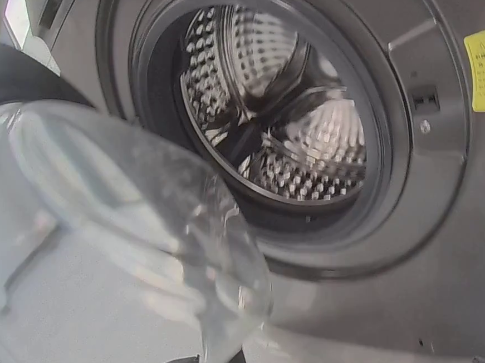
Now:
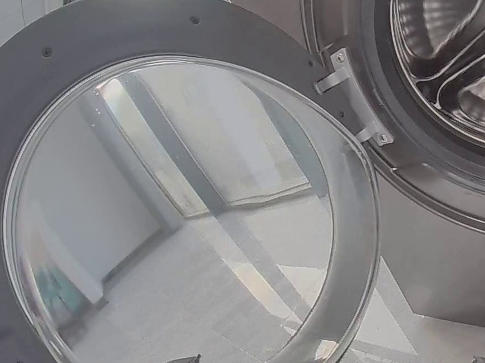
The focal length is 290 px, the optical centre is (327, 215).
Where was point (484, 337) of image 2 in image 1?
[306, 340]
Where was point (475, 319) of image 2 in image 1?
[295, 327]
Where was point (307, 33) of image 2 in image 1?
[108, 109]
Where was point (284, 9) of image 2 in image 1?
[96, 86]
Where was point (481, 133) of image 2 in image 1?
[266, 186]
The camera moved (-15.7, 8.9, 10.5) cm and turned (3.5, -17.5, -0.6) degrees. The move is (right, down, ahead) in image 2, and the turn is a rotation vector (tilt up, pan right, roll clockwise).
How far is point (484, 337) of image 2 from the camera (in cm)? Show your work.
In image 1: (306, 340)
Lens distortion: too large to triangulate
Depth: about 47.6 cm
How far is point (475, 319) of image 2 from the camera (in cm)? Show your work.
In image 1: (295, 327)
Lens distortion: too large to triangulate
Depth: about 47.3 cm
